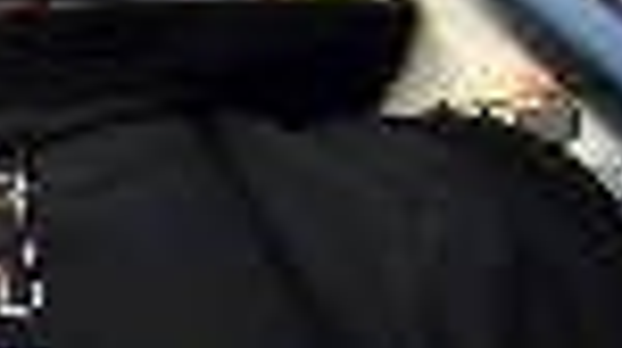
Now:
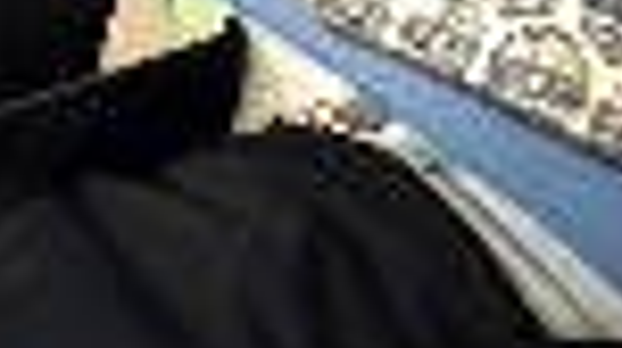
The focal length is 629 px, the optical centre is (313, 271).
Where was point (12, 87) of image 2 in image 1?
out of view
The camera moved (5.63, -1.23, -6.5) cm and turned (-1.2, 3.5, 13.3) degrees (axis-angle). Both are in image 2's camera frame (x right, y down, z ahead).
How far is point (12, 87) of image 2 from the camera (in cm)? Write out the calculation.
Same point in image 1: out of view, so can't triangulate
Depth ≈ 35.9 cm
